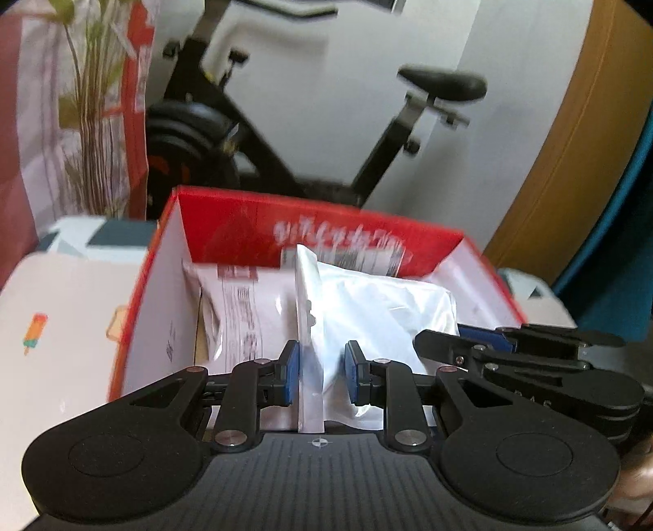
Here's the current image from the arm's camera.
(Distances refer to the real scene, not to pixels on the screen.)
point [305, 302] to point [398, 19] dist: 41.3 in
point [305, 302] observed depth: 6.1 in
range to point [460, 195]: 33.0 in
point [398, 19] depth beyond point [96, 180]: 11.8 in
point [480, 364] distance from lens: 5.3 in
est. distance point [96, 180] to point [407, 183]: 41.9 in
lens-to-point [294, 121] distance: 36.6 in
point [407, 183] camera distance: 45.2 in
